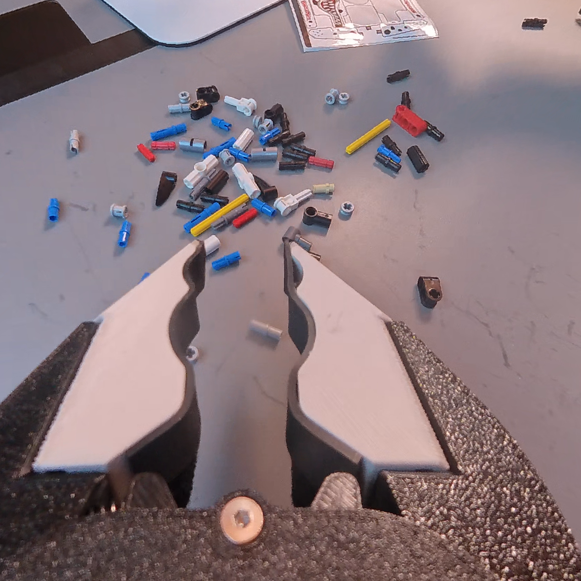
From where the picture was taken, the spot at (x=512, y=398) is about 6.9 inches away.
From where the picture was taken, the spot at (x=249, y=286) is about 7.4 inches away.
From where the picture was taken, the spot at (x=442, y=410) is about 3.0 inches away.
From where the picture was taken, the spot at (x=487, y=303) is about 7.7 inches away.
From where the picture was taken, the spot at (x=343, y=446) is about 2.7 inches away.
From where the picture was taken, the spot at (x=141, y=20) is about 11.2 inches away.
